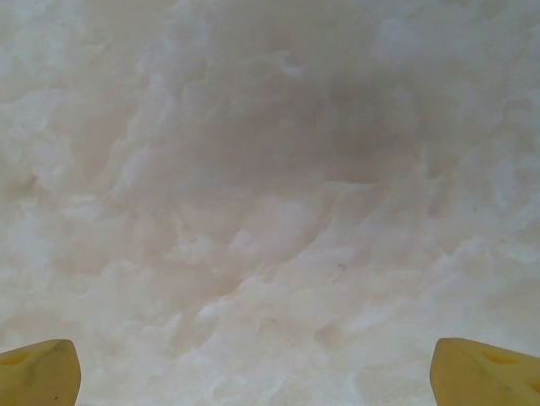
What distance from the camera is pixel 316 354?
17.8cm

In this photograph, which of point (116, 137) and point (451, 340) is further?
point (116, 137)

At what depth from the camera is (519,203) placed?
0.17 m

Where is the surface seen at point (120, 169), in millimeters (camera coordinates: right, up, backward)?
(-74, 17, -195)

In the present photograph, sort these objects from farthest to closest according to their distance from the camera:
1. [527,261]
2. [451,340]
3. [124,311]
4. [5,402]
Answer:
[124,311]
[527,261]
[451,340]
[5,402]

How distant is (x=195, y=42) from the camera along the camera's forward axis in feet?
0.64

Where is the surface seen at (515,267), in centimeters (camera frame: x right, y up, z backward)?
(10.3, -2.7, -17.0)

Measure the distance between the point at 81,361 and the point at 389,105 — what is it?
0.19 metres

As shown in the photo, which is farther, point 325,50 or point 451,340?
point 325,50

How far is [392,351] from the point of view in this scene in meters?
0.17

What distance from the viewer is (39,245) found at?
19.9cm

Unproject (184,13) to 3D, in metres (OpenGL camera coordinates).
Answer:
(-0.042, 0.094, -0.196)

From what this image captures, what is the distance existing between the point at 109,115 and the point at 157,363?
0.408 feet

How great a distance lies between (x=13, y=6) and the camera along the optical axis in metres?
0.21

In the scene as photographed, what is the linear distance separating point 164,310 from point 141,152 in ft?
0.26

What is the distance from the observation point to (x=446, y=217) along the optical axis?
175 mm

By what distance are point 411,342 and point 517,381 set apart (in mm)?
109

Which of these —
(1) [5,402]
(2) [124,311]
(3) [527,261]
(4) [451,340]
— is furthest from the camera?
(2) [124,311]

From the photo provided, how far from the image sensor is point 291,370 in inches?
7.04

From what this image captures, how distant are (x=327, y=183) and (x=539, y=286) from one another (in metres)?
0.10

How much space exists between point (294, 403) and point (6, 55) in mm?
231

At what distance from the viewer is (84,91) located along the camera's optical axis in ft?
0.66

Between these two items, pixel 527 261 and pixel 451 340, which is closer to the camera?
pixel 451 340
